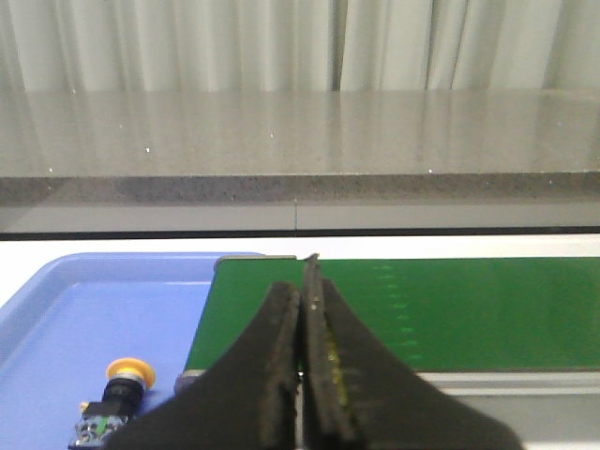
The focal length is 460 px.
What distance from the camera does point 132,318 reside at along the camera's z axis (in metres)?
0.48

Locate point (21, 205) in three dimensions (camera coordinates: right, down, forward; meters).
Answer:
(-0.374, 0.002, 0.621)

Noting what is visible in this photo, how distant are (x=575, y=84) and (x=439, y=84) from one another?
333mm

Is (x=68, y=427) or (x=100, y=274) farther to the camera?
(x=100, y=274)

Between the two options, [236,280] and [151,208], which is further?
[151,208]

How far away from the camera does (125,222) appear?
2.090ft

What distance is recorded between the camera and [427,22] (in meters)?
1.06

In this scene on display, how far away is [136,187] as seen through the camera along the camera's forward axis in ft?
2.00

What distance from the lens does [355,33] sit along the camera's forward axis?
1.07 m

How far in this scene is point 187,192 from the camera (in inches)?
24.18

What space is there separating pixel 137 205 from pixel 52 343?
22.3 cm

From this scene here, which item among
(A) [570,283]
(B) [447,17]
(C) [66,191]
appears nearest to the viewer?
(A) [570,283]

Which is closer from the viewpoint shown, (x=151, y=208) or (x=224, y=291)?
(x=224, y=291)

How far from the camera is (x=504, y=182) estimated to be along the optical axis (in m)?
0.60

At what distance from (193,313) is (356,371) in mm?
438

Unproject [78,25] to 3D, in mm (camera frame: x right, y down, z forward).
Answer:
(-505, -405, 1053)

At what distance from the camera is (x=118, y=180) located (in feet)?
1.98

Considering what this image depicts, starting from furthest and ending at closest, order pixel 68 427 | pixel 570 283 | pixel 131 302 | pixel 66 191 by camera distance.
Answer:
pixel 66 191
pixel 131 302
pixel 570 283
pixel 68 427

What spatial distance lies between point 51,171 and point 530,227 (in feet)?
2.14

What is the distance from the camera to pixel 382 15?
1.05m

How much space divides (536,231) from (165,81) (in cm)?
88.5

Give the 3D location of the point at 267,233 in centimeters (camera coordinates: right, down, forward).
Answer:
(-4.7, 4.2, 64.6)

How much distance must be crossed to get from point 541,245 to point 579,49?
0.73 metres
